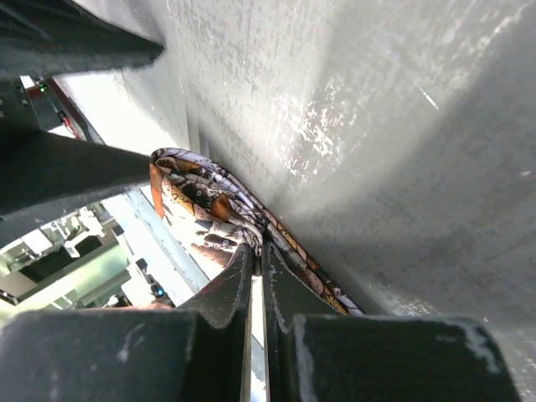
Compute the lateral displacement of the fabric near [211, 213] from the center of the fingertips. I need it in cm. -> left 2.0 centimetres
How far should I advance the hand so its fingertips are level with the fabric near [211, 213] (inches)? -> about 0.2 inches
